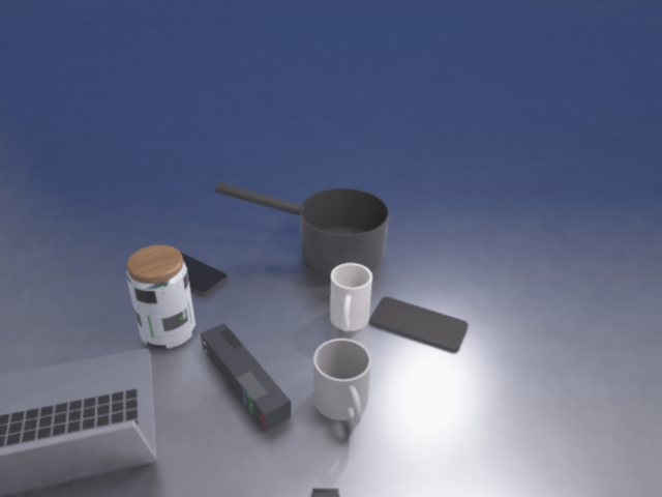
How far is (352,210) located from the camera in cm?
120.7

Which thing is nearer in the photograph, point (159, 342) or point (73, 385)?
point (73, 385)

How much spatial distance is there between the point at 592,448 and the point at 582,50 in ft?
6.210

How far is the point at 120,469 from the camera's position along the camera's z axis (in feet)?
2.508

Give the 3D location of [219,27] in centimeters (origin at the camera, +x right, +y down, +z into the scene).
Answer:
(-45.9, -91.1, 242.4)

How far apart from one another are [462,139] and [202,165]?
699mm

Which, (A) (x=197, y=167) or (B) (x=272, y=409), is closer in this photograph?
(B) (x=272, y=409)

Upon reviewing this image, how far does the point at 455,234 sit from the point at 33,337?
810mm

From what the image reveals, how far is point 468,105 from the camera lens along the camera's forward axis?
1797 millimetres

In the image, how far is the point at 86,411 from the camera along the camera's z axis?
826 mm

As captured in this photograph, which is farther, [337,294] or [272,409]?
[337,294]

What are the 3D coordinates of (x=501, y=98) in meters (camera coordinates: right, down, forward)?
(0.534, -0.469, 1.843)

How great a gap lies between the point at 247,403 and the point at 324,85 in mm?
1308

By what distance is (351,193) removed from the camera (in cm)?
118.6

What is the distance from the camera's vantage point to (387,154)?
1515 millimetres

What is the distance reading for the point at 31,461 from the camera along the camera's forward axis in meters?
0.626

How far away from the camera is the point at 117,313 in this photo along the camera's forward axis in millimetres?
1010
